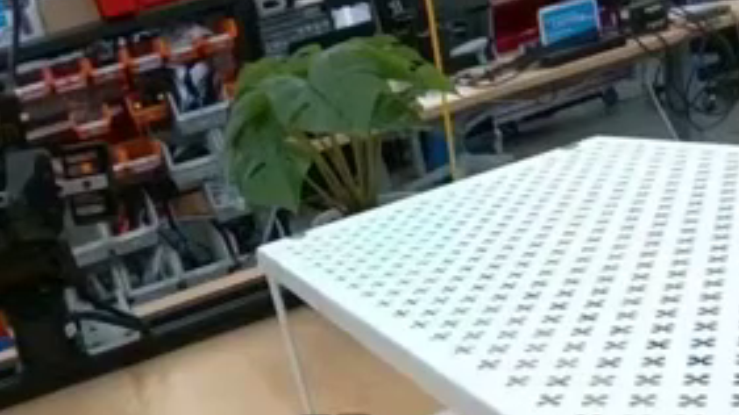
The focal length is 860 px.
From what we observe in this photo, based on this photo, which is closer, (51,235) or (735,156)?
(735,156)

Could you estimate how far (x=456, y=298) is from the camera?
31.6 centimetres

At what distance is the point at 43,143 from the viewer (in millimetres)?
2326

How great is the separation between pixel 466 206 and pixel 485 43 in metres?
3.815

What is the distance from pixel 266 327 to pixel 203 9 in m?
1.787

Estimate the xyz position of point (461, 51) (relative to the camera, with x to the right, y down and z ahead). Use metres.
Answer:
(0.401, -0.708, 4.110)

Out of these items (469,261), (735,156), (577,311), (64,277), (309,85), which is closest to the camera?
(577,311)

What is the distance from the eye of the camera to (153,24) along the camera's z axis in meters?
2.345

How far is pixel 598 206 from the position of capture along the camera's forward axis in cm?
39.4

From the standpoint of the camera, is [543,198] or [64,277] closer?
[543,198]

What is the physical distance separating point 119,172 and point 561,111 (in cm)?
346.7

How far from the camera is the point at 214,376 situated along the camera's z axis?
66.2cm

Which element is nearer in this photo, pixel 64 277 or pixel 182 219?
pixel 64 277

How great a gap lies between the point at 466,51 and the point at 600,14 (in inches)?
43.12

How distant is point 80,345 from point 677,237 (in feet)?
1.807

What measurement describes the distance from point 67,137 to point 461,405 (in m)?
2.274

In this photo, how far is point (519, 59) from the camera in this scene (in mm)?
2914

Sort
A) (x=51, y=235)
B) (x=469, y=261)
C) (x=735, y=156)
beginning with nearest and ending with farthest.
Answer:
(x=469, y=261) < (x=735, y=156) < (x=51, y=235)

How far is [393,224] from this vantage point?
45.5cm

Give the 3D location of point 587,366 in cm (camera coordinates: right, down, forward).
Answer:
(5.9, 4.5, 24.2)

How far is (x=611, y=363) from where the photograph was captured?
0.783 ft

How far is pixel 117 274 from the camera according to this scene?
91.21 inches

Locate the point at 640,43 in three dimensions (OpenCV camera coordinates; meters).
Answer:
(0.803, -0.487, 2.778)
